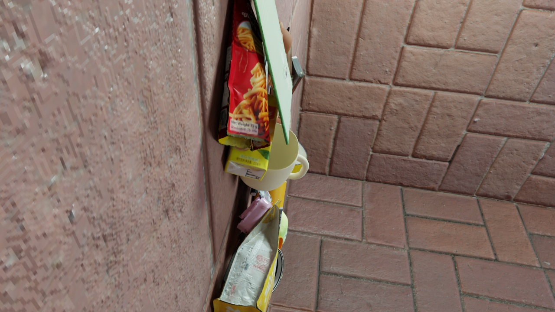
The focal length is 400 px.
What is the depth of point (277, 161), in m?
0.62
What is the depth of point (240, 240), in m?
0.77
